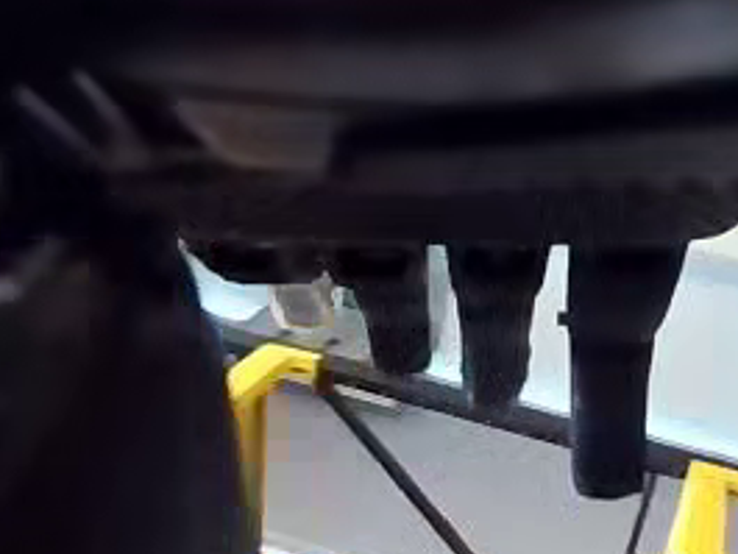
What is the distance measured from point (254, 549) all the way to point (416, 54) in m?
0.039

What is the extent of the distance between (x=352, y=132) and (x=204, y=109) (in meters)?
0.010

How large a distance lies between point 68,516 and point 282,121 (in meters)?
0.030

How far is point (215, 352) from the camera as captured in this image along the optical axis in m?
0.063

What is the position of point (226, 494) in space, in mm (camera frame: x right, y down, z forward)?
(-10, 16, 59)

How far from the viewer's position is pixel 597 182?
69 mm

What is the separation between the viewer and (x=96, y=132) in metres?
0.057

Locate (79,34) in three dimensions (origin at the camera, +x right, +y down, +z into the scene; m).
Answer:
(-0.017, -0.014, 0.052)

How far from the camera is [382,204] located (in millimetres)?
71

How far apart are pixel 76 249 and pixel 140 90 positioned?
11 millimetres

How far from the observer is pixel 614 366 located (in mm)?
140

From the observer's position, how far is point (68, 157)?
2.21 inches

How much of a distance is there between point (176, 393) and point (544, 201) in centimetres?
3.6

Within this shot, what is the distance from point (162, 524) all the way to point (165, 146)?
1.02 inches

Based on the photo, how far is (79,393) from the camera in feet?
0.166

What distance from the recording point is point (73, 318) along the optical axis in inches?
2.01

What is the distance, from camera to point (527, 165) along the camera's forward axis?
0.066 m

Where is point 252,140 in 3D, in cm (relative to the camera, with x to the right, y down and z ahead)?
(-0.8, -0.9, 6.1)
